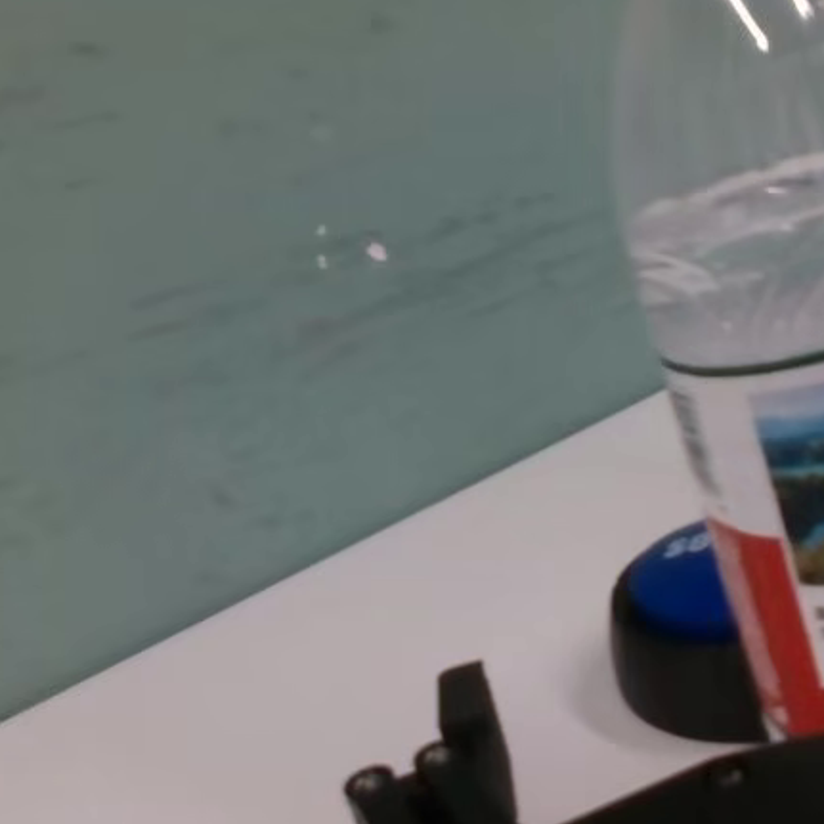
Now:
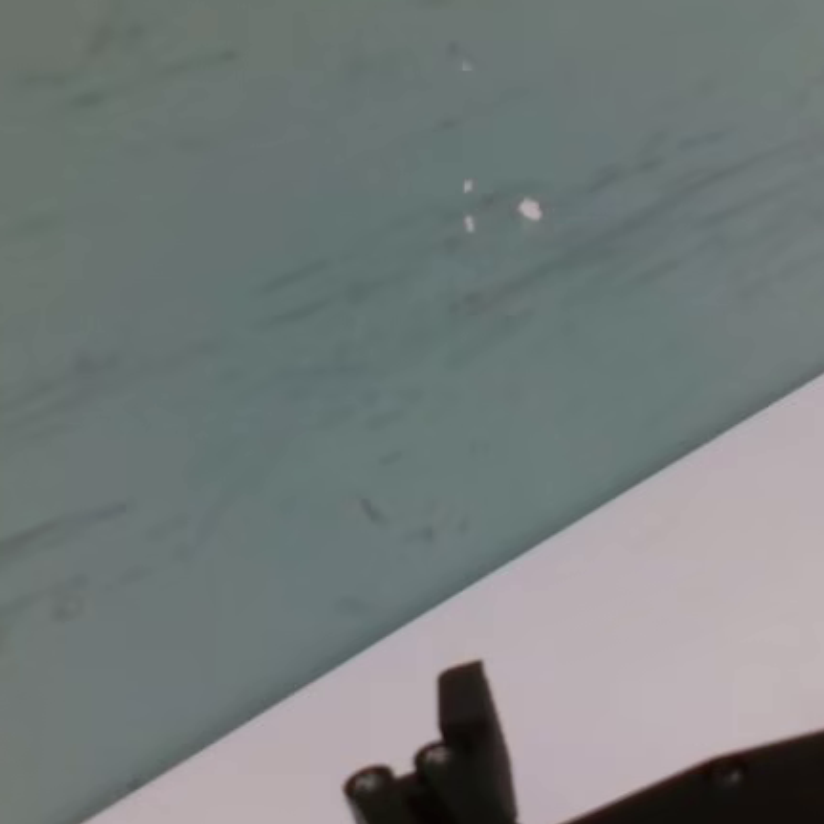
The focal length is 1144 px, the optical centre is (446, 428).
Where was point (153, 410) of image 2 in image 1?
[35, 403]
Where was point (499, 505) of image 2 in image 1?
[341, 500]
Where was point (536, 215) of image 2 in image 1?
[382, 257]
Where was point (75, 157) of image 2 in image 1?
out of view
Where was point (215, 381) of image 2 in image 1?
[90, 381]
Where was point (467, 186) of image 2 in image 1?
[320, 230]
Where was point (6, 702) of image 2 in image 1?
out of view
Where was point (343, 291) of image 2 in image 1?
[206, 312]
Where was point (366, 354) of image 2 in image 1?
[225, 366]
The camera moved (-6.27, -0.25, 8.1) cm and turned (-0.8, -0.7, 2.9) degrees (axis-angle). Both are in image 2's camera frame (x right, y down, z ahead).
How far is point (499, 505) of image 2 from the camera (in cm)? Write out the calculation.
Same point in image 1: (341, 500)
Lens distortion: small
Corrected for the turn = (341, 500) rotated by (0.8, 0.7, -2.9) degrees = (359, 489)
Disparity in x = 359 - 499 = -140 px
Pixels from centre = 359 - 446 = -87 px
Depth = (focal length × move right - pixels from centre × move ahead) / disparity = (1144 × (-6.27) - (-87) × 8.1) / (-140) = (-7172.88 - (-704.7)) / (-140) = -6468.18 / (-140) = 46.2 cm
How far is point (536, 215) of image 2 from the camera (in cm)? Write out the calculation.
Same point in image 1: (382, 257)
Lens distortion: small
Corrected for the turn = (382, 257) rotated by (0.8, 0.7, -2.9) degrees = (387, 244)
Disparity in x = 387 - 536 = -149 px
Pixels from centre = 387 - 446 = -59 px
Depth = (focal length × move right - pixels from centre × move ahead) / disparity = (1144 × (-6.27) - (-59) × 8.1) / (-149) = (-7172.88 - (-477.9)) / (-149) = -6694.98 / (-149) = 44.9 cm
